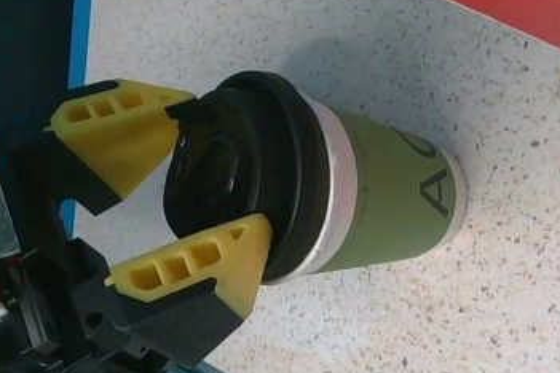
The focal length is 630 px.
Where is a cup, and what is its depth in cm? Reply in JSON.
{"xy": [354, 192], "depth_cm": 25.2}
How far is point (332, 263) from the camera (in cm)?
26.9
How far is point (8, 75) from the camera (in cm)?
74.3
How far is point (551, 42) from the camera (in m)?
0.210
